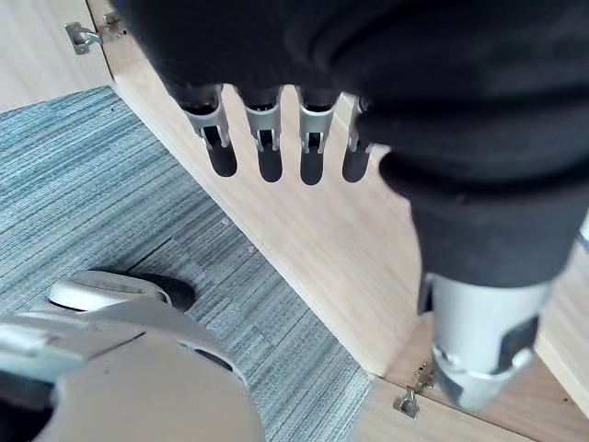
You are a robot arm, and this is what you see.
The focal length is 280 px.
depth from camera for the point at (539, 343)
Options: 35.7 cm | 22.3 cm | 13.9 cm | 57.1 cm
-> 22.3 cm
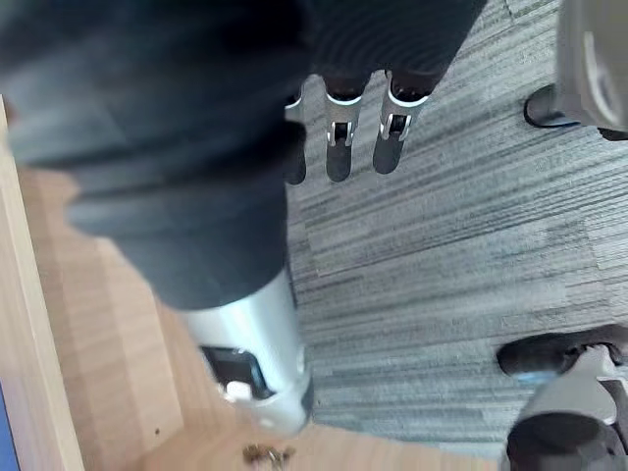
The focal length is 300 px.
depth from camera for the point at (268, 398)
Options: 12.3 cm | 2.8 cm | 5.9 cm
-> 5.9 cm
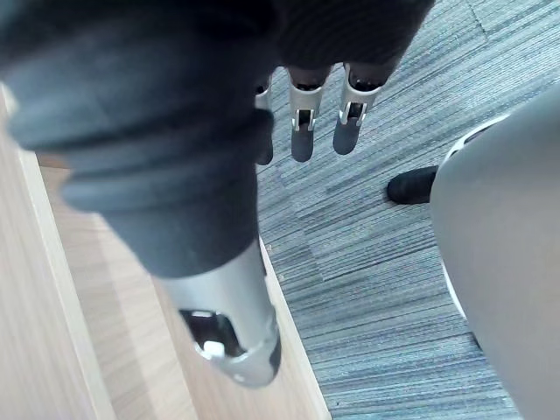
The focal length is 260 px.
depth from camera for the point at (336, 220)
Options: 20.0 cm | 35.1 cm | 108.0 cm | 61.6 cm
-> 61.6 cm
